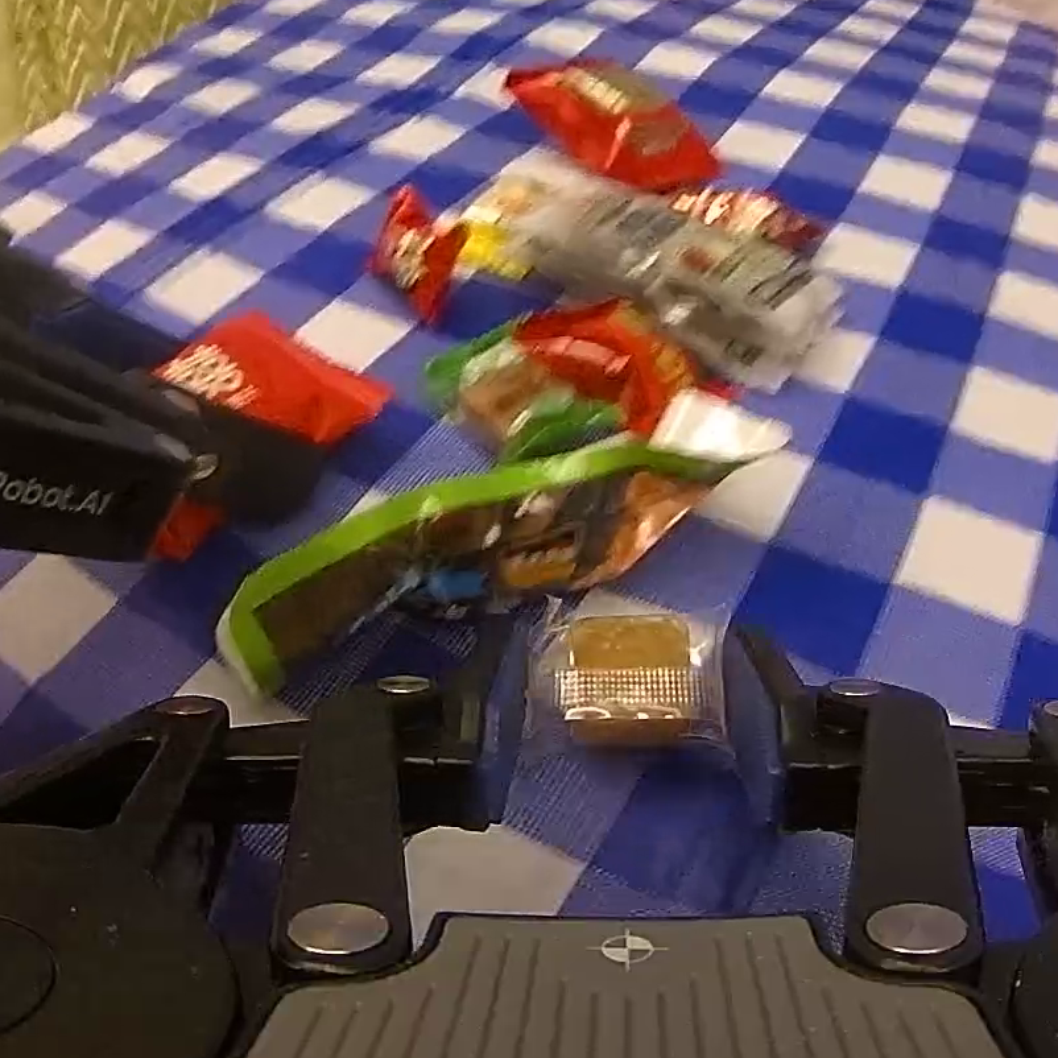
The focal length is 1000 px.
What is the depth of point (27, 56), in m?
1.021
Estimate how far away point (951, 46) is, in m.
0.448
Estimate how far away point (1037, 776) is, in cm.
8.2
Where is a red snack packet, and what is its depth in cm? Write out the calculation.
Position in the image: (610, 123)
Opposite edges: (580, 163), (645, 81)
Size in the image = √((645 - 580)² + (163 - 81)²) = 105 px
Real size ≈ 3.5 cm
Depth = focal length × real size / size in the image = 1000 × 3.5 / 105 = 33.3 cm
